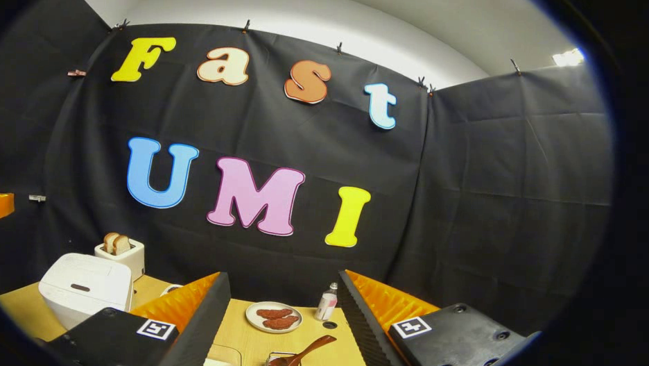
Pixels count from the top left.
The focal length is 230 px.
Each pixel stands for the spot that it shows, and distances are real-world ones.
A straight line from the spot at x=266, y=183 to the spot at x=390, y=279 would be 82.1 cm long.
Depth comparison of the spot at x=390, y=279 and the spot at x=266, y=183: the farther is the spot at x=390, y=279.
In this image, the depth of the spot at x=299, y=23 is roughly 96.7 cm.
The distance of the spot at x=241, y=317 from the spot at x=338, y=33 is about 162.9 cm.
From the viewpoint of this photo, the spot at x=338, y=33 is 103.8 cm away.
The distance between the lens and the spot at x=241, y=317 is 59.4 cm.
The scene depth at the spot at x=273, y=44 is 86.8 cm.
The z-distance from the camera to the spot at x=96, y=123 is 51.4 cm.
